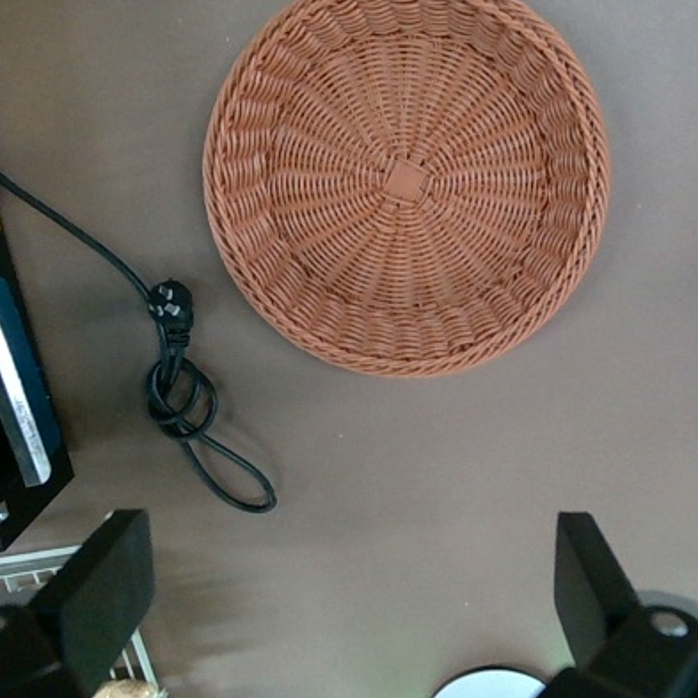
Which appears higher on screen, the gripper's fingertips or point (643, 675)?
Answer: The gripper's fingertips are higher in the photo.
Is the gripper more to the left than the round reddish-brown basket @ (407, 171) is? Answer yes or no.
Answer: yes
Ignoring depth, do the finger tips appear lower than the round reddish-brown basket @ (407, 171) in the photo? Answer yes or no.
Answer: Yes.
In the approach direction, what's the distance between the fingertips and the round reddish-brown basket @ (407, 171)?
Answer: 384 mm more.
